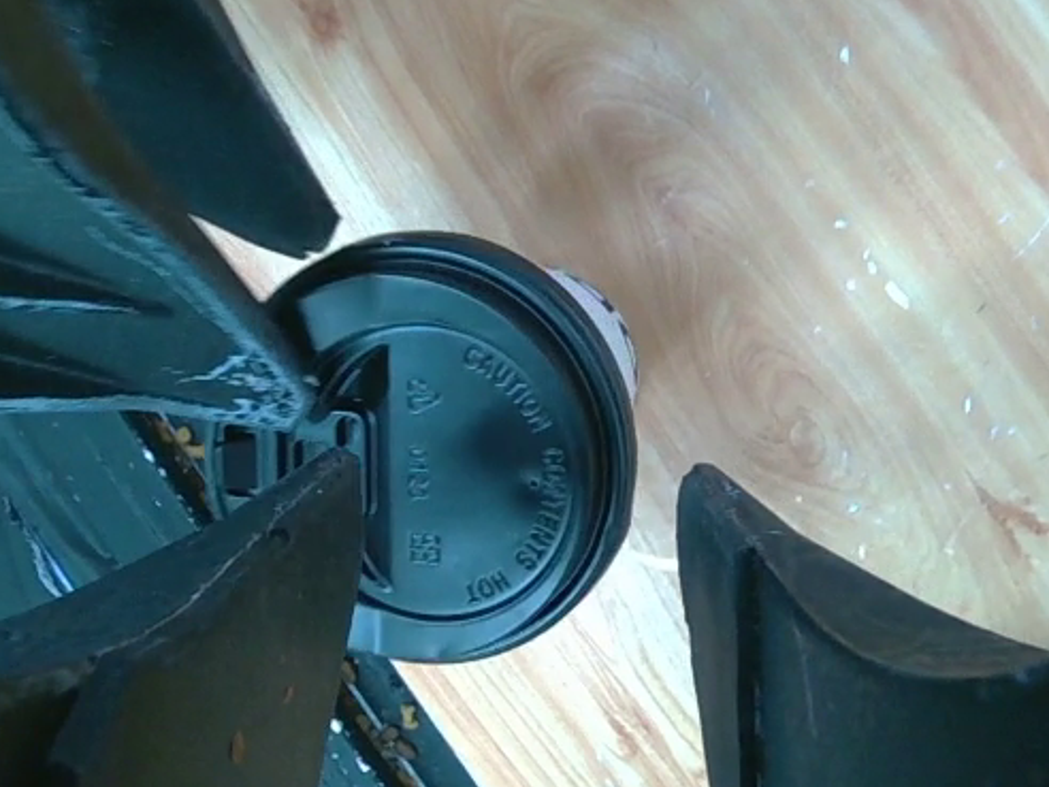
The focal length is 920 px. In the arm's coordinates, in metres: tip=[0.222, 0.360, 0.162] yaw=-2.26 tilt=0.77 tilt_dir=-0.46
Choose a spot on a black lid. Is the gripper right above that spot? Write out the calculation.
Black lid: pixel (472, 387)
Where the gripper would land: (553, 438)
Error right in the picture ~ -0.016 m
Error up in the picture ~ 0.009 m
Picture right, in the arm's axes = (cos(yaw), sin(yaw)) = (cos(-2.26), sin(-2.26)) = (-0.636, -0.772)
Picture up, in the arm's axes = (-sin(yaw), cos(yaw)) = (0.772, -0.636)
Move = error right * picture right + error up * picture up = -0.016 * (-0.636, -0.772) + 0.009 * (0.772, -0.636) = (0.017, 0.007) m
Target = tip + move = (0.222, 0.360) + (0.017, 0.007) = (0.239, 0.367) m
Length of the move = sqrt(0.017**2 + 0.007**2) = 0.018 m
Lined up (within 0.02 m)? 0.018 < 0.02, so yes
